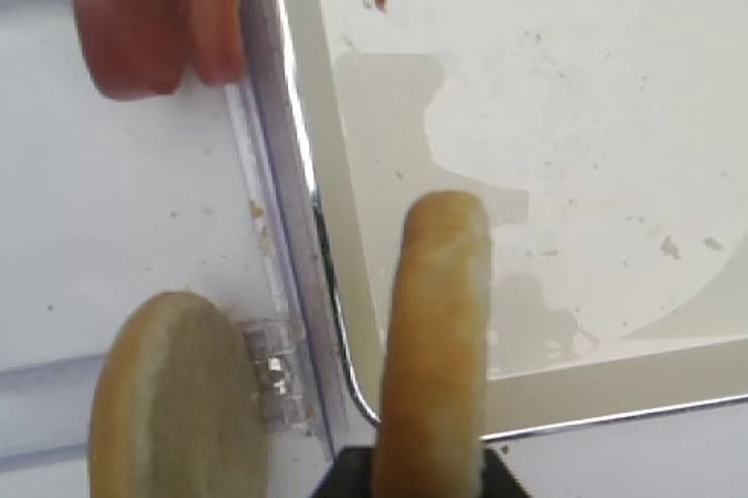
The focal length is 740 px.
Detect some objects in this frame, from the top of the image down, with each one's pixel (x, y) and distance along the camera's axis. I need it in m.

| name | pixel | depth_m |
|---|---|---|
| red tomato slice | [215, 37] | 0.164 |
| red tomato slice | [131, 49] | 0.171 |

